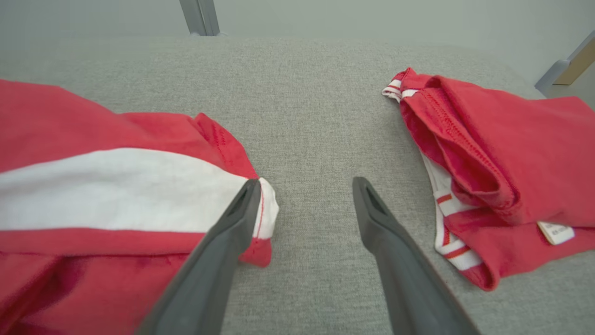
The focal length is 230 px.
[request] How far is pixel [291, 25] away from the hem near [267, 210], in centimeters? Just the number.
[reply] 56.0
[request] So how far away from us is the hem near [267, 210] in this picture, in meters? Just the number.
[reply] 0.118
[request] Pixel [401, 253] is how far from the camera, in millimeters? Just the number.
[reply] 68
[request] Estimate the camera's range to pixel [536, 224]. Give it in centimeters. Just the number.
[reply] 13.8
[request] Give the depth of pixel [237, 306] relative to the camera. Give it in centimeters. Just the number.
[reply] 11.7
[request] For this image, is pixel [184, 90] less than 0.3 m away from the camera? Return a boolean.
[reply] True
